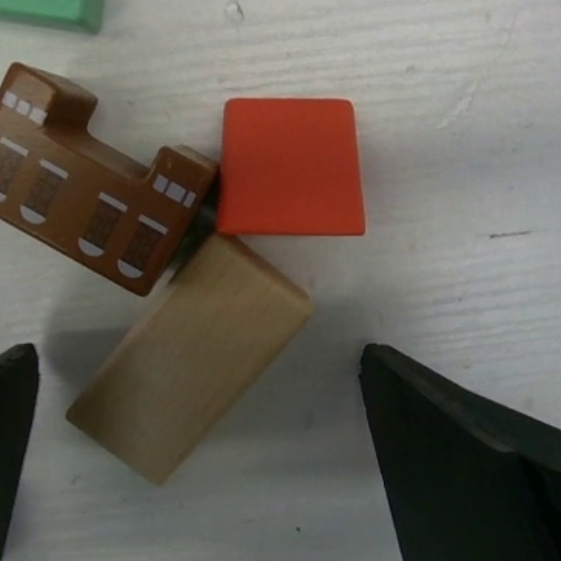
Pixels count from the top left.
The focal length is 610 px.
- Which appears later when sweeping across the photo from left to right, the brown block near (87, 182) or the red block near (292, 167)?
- the red block
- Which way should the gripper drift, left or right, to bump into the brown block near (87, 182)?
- left
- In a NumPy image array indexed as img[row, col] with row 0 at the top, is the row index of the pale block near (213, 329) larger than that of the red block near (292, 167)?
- yes
